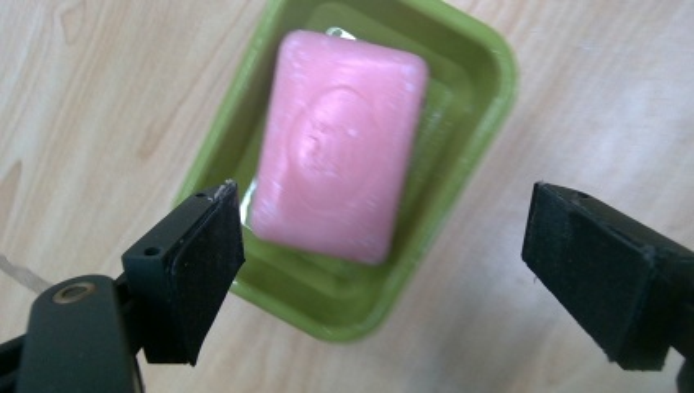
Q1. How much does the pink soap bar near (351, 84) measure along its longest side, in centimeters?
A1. Around 7.3 centimeters, longest side.

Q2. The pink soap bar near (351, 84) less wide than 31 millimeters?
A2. no

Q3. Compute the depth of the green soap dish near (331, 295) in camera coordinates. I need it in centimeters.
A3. Approximately 15.2 centimeters.

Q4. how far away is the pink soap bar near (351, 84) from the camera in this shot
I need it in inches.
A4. I'd estimate 4.6 inches.

